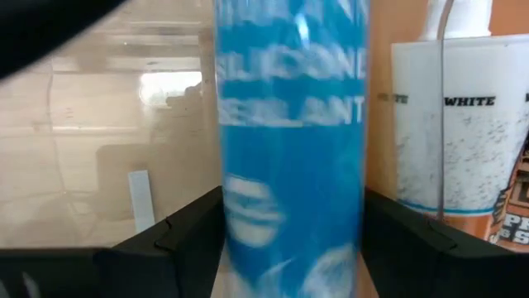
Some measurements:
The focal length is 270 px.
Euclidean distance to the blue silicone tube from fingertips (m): 0.04
